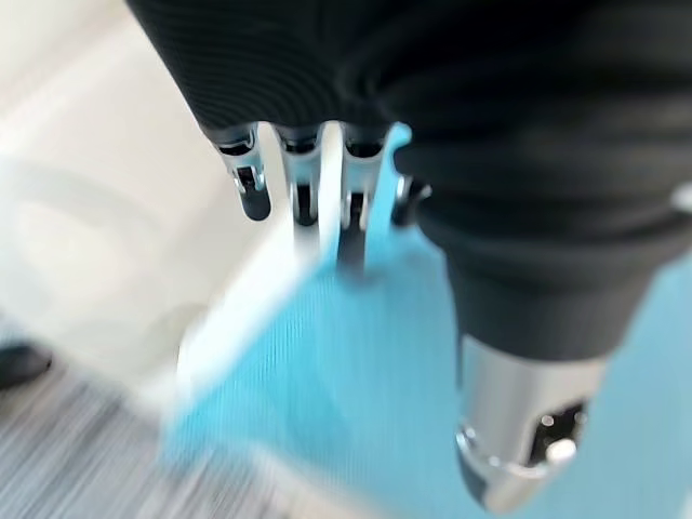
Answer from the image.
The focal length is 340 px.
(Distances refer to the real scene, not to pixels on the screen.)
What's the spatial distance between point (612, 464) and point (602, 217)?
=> It comes to 6.9 in.
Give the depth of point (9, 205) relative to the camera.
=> Point (9, 205) sits about 7.6 in away.
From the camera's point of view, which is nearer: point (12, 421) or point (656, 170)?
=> The nearer one is point (656, 170).
